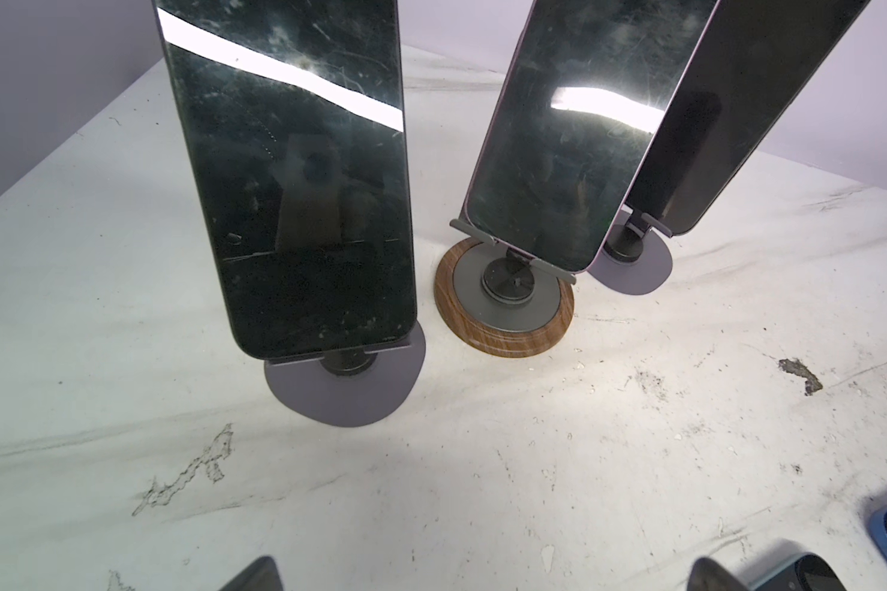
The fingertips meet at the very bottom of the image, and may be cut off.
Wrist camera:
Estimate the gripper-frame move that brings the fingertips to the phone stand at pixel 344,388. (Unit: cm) Left by 7.5 centimetres / down by 2.7 centimetres / forward by 12.7 centimetres.
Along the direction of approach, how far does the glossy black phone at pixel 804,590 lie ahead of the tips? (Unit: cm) 6.6 centimetres.
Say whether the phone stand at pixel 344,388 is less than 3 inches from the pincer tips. No.
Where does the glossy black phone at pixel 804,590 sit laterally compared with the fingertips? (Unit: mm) Right by 158 millimetres.
